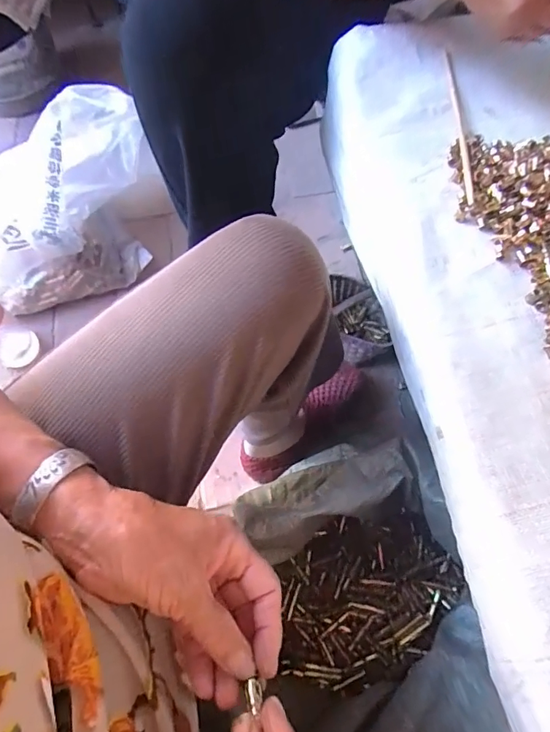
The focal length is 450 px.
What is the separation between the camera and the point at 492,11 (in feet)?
1.318

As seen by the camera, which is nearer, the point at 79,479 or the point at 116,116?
the point at 79,479

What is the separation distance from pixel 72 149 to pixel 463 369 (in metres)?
0.735

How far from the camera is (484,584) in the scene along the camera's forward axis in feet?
0.956

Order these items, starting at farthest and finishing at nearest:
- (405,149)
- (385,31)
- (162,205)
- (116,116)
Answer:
(162,205)
(116,116)
(385,31)
(405,149)

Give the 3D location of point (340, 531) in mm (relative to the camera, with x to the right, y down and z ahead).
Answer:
(82, 208, 572)

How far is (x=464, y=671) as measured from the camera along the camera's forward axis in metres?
0.446

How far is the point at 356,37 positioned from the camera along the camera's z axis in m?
0.476

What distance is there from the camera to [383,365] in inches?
29.91

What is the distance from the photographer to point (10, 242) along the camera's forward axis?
73.5 centimetres

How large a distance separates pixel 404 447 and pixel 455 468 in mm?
143

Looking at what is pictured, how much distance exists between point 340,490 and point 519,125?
0.390 metres

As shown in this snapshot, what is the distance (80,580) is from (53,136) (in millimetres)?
663

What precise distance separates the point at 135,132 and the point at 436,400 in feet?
2.519

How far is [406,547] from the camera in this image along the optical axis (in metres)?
0.556

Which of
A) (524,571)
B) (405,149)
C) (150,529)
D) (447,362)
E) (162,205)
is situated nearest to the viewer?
(150,529)

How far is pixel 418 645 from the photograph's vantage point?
1.644ft

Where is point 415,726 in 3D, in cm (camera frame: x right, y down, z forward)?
(12.8, 32.8, 41.4)

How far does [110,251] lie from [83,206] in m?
0.087

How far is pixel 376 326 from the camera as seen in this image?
31.07 inches

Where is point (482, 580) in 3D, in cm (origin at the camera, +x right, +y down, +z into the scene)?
(13.3, 13.8, 29.2)

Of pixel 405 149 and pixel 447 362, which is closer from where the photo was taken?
pixel 447 362

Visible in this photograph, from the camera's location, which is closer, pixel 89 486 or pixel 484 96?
pixel 89 486
